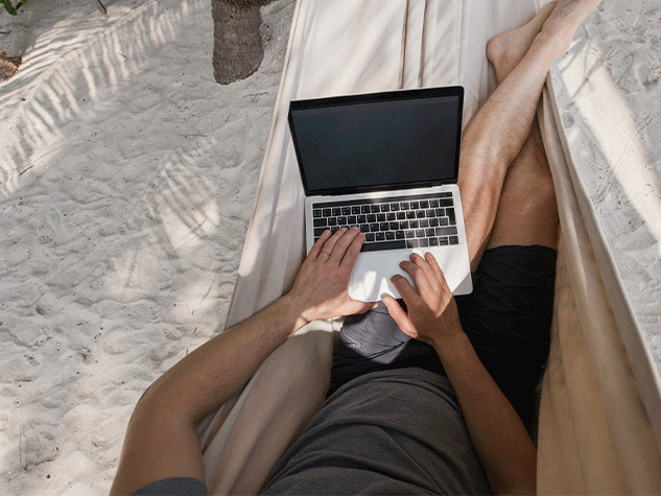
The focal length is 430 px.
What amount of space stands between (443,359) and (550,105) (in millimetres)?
693

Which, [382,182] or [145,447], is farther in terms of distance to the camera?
[382,182]

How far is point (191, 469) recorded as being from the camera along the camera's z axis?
27.8 inches

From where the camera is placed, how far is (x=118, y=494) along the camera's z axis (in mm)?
659

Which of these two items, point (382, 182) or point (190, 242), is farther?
point (190, 242)

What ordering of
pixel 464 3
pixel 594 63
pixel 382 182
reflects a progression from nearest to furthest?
pixel 382 182 < pixel 464 3 < pixel 594 63

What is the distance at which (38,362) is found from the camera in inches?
54.8

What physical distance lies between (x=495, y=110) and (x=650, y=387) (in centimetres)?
74

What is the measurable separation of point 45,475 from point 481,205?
1385mm

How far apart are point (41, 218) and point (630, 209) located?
78.1 inches

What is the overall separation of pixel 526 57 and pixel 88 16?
1.91m

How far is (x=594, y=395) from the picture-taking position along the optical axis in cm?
65

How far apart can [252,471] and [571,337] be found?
25.0 inches

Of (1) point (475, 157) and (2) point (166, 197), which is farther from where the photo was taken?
(2) point (166, 197)

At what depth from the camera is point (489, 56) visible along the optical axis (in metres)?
1.22

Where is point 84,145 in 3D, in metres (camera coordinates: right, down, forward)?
(-0.94, -0.39, 1.71)

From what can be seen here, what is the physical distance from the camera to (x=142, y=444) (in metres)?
0.72

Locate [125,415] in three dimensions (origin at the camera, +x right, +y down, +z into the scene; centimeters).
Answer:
(-59, 49, 130)

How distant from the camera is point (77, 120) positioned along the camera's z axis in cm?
177

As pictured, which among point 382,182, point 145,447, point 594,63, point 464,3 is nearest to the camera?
point 145,447

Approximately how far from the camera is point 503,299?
0.89m

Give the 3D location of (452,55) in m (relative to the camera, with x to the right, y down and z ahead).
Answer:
(0.34, -0.53, 1.16)

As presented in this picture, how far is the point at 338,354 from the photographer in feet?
3.09
